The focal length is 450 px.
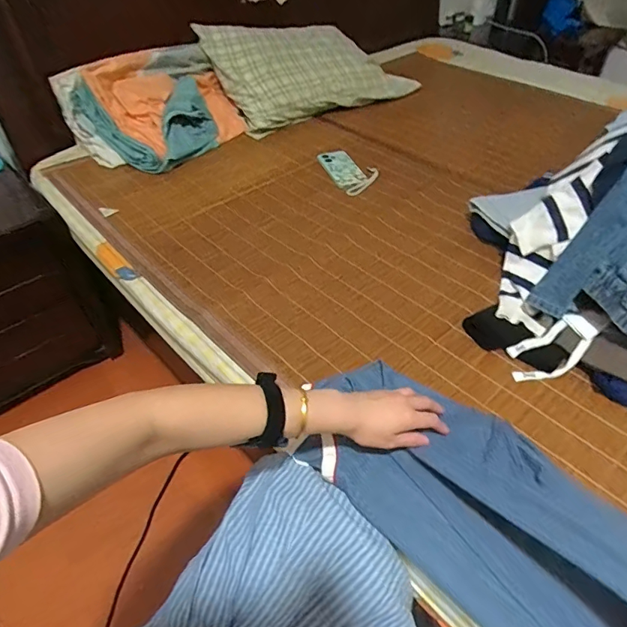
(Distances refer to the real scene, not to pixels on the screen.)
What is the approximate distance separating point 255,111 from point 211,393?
100.2 cm

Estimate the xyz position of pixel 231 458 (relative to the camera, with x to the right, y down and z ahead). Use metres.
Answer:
(-0.185, 0.327, 1.021)

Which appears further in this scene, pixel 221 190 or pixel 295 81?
pixel 295 81

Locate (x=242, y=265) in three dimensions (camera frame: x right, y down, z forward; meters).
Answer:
(-0.134, -0.091, 0.858)

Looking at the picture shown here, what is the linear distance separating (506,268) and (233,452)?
69.4 centimetres

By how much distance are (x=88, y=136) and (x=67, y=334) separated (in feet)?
1.56

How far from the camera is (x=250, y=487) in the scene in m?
0.58

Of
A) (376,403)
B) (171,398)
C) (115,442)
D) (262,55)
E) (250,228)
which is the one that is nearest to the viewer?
(115,442)

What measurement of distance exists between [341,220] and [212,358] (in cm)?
43.7

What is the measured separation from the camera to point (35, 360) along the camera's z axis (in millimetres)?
1082

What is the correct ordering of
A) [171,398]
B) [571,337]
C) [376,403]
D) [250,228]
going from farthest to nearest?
[250,228]
[571,337]
[376,403]
[171,398]

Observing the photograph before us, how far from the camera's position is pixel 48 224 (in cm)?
96.0

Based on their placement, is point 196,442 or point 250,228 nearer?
point 196,442

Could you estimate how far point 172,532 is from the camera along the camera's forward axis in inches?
37.97

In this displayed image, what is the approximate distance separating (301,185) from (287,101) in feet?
1.19

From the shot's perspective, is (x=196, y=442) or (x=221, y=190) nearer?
(x=196, y=442)

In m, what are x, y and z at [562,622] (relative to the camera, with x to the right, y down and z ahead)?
(0.241, 0.300, 0.440)

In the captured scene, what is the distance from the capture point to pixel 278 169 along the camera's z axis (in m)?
1.10

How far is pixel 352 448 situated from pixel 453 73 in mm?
1379

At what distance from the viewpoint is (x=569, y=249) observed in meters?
0.70

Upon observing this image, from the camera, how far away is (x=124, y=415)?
14.68 inches

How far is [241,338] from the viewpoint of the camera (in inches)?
28.10

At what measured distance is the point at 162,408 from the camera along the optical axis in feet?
1.30
